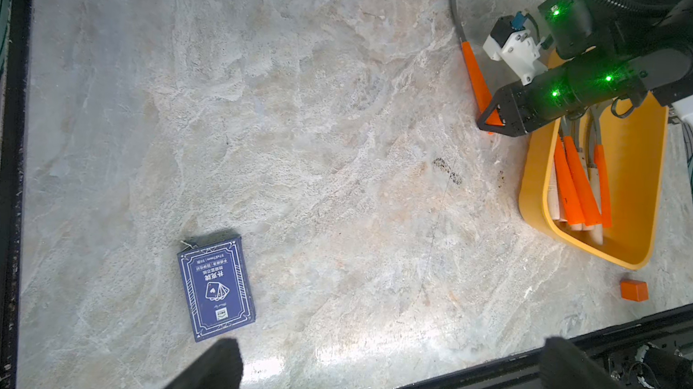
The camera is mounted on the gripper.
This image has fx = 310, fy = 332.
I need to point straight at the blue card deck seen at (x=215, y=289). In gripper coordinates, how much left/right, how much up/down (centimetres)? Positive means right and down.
-18.9, 16.7
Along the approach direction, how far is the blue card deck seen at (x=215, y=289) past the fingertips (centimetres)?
18.3
